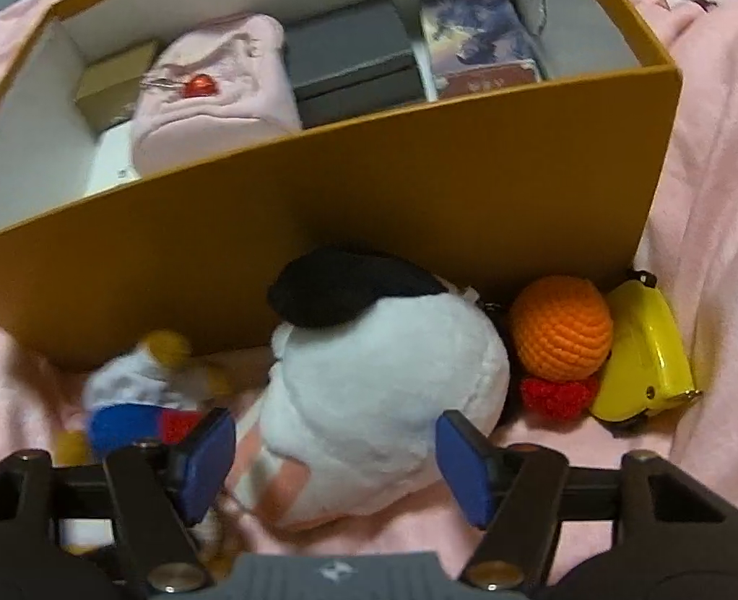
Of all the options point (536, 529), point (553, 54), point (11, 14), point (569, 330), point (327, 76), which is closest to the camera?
point (536, 529)

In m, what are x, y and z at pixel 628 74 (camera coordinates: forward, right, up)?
(0.123, 0.070, 0.059)

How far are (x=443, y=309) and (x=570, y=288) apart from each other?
0.192ft

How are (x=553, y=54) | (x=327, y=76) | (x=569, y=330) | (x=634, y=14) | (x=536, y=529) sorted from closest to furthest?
(x=536, y=529), (x=634, y=14), (x=569, y=330), (x=553, y=54), (x=327, y=76)

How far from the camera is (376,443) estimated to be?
0.537 feet

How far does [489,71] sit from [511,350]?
155mm

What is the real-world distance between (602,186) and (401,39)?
0.170m

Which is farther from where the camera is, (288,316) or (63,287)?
(63,287)

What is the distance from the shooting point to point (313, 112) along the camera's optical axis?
283mm

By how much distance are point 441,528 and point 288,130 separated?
197 mm

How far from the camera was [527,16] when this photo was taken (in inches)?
10.85

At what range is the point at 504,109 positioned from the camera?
13.4 centimetres

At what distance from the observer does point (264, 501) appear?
17.8 centimetres

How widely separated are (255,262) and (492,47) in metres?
0.189

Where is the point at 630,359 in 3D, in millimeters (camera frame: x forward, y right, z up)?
(193, 102, -24)

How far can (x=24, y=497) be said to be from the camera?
6.5 cm

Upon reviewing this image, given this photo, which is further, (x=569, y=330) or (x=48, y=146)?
(x=48, y=146)

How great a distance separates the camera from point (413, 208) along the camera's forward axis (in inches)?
6.59

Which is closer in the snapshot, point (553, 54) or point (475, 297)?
point (475, 297)

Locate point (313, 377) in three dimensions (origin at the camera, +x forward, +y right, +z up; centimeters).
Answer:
(16.4, -1.7, -2.4)

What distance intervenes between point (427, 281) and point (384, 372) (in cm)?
3.4

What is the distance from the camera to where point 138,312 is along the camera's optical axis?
0.693 feet

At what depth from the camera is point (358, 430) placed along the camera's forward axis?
16.2 cm
